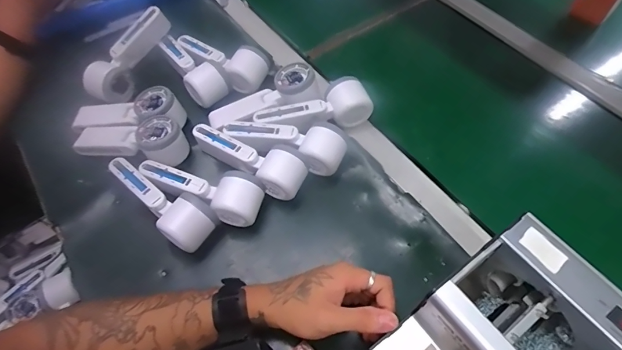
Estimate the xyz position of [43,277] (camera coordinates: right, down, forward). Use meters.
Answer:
(-0.480, 0.184, 0.696)

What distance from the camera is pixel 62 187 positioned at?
0.52m

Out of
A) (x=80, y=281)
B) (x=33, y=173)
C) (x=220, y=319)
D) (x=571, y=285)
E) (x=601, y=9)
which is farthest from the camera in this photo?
(x=601, y=9)

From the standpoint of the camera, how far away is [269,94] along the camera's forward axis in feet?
1.84

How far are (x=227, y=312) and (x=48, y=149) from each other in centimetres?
36.1

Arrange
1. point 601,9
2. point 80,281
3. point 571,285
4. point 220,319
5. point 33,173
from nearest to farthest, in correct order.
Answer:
point 571,285 → point 220,319 → point 80,281 → point 33,173 → point 601,9

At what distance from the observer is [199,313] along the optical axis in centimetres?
39.0

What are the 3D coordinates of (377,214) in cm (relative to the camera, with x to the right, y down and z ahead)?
(8.6, 5.1, 50.3)

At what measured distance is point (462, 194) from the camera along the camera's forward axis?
59.1cm

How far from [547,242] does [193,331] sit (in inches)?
13.28

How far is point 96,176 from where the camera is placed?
54.0 centimetres

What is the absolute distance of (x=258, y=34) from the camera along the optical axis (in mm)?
832

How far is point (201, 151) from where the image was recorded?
0.58 meters

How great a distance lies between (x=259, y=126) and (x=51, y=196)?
29.0 cm

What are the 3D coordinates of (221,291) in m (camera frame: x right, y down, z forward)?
(-0.093, 0.122, 0.406)

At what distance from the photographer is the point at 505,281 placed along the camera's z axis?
38.3 cm

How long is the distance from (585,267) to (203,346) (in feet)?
1.17

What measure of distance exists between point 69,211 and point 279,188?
0.28 metres

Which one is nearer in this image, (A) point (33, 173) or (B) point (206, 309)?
(B) point (206, 309)

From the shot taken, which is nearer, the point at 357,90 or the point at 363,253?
the point at 363,253

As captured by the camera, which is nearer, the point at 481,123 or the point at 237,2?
the point at 481,123

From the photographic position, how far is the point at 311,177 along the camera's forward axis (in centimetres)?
52.9

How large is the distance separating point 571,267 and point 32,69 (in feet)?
2.40
